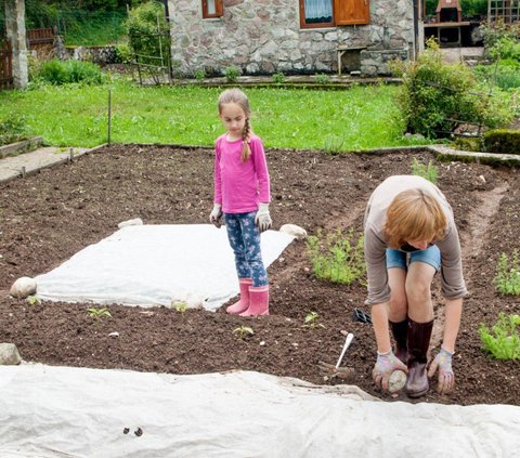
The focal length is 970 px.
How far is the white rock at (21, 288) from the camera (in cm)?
674.6
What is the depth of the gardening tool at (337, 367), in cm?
502.7
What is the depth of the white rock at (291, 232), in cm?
821.9
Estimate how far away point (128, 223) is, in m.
8.547
